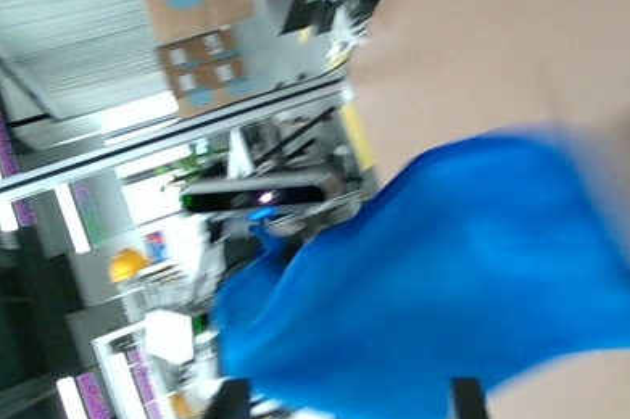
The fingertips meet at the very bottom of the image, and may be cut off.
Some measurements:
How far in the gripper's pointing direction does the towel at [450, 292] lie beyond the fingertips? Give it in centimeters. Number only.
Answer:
13.4
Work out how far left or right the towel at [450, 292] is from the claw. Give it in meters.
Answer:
right: 0.041
